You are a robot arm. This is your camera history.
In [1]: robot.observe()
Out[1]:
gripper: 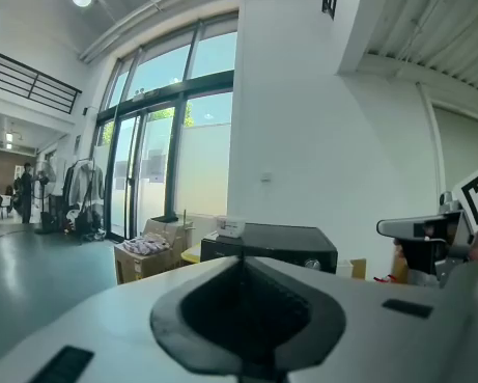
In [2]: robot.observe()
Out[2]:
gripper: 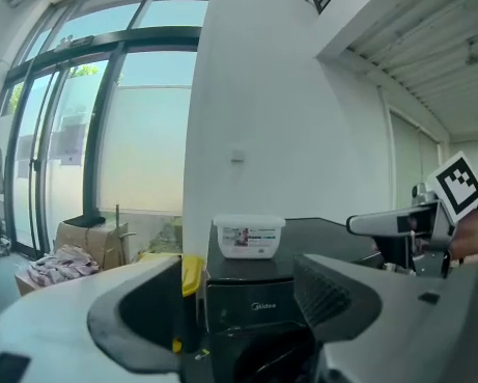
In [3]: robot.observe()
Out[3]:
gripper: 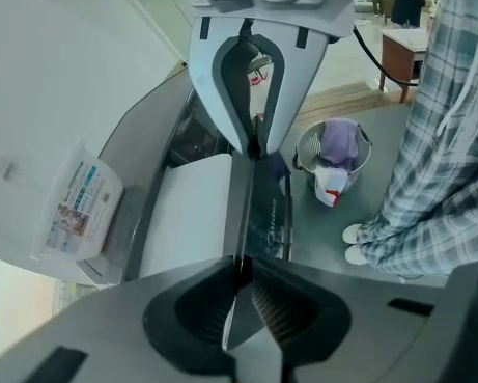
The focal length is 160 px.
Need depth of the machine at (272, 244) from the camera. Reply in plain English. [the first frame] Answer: Roughly 0.66m from the viewpoint.
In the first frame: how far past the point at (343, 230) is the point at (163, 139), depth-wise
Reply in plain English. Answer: The point at (163, 139) is 1.02m farther back.
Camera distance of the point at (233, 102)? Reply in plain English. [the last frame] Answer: The camera is 0.11m from the point at (233, 102).
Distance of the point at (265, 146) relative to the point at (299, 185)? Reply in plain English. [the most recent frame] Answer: It comes to 0.90m.
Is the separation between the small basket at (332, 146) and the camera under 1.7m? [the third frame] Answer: yes
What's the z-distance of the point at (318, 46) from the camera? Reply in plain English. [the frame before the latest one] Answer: The camera is 1.24m from the point at (318, 46).
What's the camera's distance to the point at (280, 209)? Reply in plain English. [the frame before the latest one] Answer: It's 1.22m away.
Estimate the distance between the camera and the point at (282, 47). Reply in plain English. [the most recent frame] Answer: It's about 0.08m away.
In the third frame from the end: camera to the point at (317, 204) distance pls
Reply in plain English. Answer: 1.37m, roughly.
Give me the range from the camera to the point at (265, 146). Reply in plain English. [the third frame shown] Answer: The point at (265, 146) sits about 0.13m away.
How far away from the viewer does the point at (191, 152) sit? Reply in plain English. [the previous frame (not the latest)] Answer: Estimated at 1.05m.
